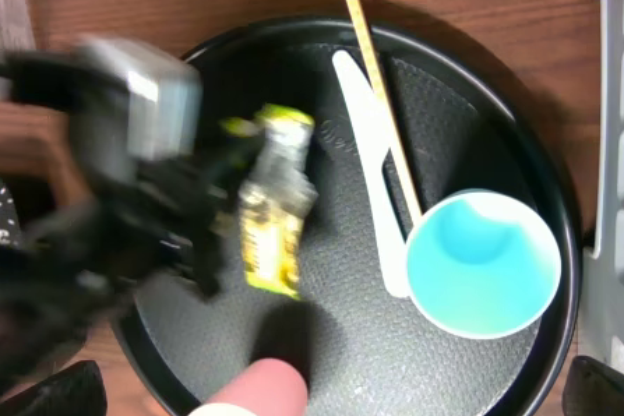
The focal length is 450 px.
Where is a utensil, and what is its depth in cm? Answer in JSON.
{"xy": [363, 108], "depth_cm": 29.9}
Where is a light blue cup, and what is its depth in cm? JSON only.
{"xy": [482, 251], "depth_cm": 29.5}
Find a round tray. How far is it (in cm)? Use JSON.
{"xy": [426, 395], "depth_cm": 34.2}
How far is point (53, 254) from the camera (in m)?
0.20
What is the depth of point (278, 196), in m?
0.28
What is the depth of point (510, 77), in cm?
28.3
